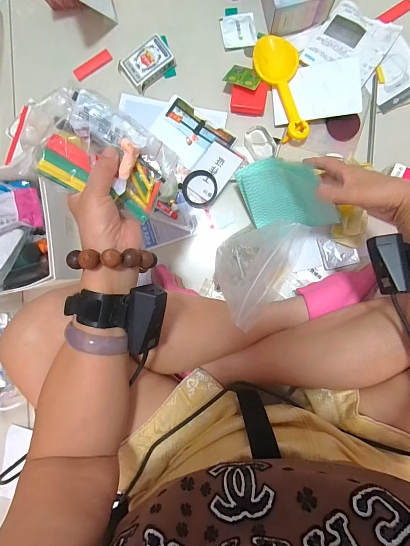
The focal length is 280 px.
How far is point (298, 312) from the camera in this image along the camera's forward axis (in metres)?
0.455

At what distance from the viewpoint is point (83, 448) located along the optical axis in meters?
0.270

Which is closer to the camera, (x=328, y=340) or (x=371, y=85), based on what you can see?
(x=328, y=340)

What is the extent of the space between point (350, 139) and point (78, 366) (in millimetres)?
567

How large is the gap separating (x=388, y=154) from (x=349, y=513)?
0.548 m

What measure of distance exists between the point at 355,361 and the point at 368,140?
40.2 cm

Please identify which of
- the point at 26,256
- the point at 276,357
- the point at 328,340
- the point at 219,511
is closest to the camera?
the point at 219,511

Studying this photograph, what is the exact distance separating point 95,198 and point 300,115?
1.390 feet

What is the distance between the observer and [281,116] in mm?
508

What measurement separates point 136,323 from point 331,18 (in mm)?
636

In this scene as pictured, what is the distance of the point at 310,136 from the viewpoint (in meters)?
0.514

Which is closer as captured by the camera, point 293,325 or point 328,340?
point 328,340

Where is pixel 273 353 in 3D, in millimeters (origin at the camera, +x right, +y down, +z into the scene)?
(106, 124, 426)

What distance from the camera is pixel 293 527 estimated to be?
0.629ft

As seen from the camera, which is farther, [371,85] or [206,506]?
[371,85]

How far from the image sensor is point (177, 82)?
20.89 inches

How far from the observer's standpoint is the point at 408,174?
0.457 meters

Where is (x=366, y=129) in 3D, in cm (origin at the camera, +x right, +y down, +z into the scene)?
(29.4, -26.2, 50.5)

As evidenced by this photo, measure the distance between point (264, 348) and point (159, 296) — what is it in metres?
0.236

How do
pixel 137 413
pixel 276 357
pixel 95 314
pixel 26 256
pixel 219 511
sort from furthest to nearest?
pixel 26 256 > pixel 276 357 > pixel 137 413 > pixel 95 314 > pixel 219 511

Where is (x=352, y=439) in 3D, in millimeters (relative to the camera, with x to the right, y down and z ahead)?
(189, 214, 355)

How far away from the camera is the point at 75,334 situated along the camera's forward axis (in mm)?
278

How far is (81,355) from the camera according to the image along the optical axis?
27.5 cm
